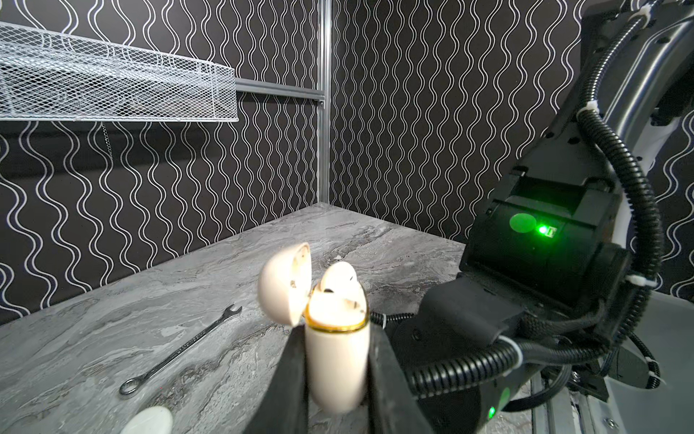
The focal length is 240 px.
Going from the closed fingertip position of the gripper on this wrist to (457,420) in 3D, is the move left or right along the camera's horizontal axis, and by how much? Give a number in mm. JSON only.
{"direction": "right", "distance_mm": 60}

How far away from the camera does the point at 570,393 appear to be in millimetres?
328

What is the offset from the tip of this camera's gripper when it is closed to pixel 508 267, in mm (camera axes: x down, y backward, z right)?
(-8, -77, 119)

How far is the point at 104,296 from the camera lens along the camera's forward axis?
46.4cm

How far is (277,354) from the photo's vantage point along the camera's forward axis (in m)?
0.36

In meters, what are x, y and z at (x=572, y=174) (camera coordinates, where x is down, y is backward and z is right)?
(-0.017, -0.156, 0.149)

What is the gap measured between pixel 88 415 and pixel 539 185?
1.680 feet

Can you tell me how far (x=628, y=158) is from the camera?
137 mm

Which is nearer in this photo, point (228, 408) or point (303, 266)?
point (303, 266)

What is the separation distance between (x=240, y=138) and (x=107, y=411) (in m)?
0.60

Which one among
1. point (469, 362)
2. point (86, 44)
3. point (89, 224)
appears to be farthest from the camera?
point (89, 224)

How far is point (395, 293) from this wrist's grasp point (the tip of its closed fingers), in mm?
443

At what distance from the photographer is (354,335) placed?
2.83 inches

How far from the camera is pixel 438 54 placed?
68.4cm

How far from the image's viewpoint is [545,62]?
553 millimetres

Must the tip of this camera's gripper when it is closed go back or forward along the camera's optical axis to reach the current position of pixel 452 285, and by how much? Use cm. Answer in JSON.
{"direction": "forward", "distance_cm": 5.4}

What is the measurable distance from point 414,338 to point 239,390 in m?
0.29

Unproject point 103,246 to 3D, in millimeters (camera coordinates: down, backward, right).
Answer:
(87, -513, -502)

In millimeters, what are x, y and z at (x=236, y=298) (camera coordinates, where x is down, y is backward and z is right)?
(173, -472, -204)

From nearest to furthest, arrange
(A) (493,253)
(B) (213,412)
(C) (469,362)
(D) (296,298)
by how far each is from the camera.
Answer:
(D) (296,298) < (C) (469,362) < (A) (493,253) < (B) (213,412)

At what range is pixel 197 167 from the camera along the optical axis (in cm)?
64.1

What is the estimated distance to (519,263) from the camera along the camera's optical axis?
0.542ft

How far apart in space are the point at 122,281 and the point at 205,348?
0.29 metres

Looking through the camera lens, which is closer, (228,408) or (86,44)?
(228,408)

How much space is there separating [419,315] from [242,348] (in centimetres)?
33.8

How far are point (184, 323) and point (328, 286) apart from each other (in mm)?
452

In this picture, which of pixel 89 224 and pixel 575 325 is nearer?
pixel 575 325
